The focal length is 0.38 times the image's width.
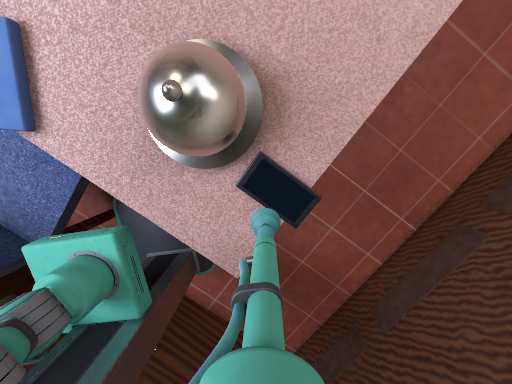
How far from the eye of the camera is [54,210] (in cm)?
84.5

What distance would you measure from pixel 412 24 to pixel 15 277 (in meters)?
2.243

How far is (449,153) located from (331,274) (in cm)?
99.8

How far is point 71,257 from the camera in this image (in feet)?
2.042

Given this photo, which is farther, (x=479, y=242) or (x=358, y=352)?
(x=358, y=352)

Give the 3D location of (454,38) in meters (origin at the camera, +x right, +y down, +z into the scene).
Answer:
(1.017, -0.786, 1.070)

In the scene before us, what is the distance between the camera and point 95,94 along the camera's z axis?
1.513ft

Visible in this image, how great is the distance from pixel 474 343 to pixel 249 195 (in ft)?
3.432

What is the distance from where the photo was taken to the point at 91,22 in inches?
16.94

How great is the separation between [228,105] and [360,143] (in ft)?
3.541

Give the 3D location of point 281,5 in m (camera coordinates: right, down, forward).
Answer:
(0.050, -0.365, 0.409)

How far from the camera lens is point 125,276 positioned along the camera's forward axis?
632 millimetres

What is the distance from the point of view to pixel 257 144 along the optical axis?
0.469m

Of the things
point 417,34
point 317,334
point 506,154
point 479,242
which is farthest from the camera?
point 317,334

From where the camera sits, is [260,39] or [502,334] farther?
[502,334]

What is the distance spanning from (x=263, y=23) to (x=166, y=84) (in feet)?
0.879

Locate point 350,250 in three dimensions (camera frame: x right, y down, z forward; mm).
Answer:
(611, 378, 1351)

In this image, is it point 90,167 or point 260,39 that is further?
point 90,167

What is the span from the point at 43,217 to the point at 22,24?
2.377 feet

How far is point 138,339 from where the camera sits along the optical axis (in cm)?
62.2

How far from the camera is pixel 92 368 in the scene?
20.70 inches

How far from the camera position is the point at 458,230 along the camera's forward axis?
107.6 centimetres

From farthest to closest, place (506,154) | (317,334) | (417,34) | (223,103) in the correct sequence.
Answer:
(317,334)
(506,154)
(417,34)
(223,103)
